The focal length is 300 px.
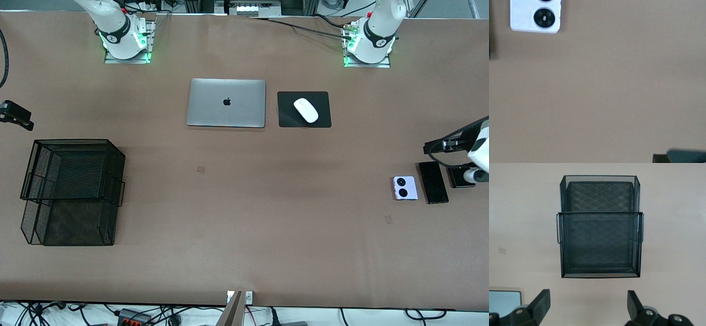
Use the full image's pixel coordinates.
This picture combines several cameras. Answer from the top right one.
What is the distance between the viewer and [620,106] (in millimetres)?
516

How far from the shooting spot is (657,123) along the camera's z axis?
1.749 ft

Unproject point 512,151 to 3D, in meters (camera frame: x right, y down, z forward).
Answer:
(-0.154, 0.124, 0.545)

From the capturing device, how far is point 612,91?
50.4 cm

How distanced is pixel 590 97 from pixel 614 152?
12.0cm

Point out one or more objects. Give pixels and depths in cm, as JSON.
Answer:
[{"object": "lilac flip phone", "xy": [536, 1], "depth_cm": 42.2}]

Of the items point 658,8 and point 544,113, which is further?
point 544,113

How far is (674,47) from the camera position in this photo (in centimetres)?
47.6

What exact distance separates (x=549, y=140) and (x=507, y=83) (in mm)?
128

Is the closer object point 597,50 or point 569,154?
point 597,50

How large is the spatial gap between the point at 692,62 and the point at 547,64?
0.236 metres

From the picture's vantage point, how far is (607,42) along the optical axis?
0.468 metres

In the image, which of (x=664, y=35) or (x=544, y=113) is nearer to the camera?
(x=664, y=35)

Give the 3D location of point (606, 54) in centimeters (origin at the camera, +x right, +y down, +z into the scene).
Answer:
(1.3, -4.4, 47.6)

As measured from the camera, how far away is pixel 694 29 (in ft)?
1.525

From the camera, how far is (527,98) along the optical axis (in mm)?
502

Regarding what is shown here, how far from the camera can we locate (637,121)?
53.0 cm

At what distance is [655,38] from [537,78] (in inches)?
7.90
